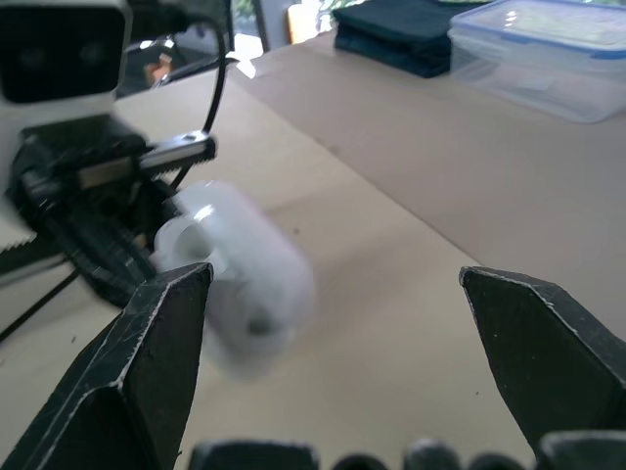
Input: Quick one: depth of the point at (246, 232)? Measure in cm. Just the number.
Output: 11.0
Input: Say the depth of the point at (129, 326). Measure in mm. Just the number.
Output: 65
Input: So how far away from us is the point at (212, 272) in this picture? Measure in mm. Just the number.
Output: 105
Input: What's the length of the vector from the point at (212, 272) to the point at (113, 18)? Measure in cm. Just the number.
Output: 9.3
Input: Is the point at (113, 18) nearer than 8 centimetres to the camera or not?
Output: No
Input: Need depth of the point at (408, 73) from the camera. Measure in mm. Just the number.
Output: 533
